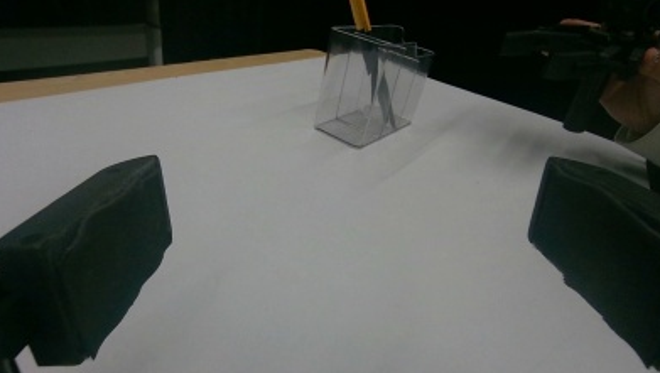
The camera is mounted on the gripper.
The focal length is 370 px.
Which one's further back, pixel (301, 157) or pixel (444, 333)?
Pixel (301, 157) is further away.
Can you tell me whether pixel (422, 76) or pixel (260, 328) is closer to the camera?
I'd say pixel (260, 328).
closer one? pixel (635, 157) / pixel (238, 91)
Pixel (238, 91) sits closer.
What depth would a depth sensor at the camera report for pixel (468, 281)?
The depth is 23.5cm.
What's the length of the vector from pixel (444, 333) to pixel (422, 76)?
About 29.6cm.
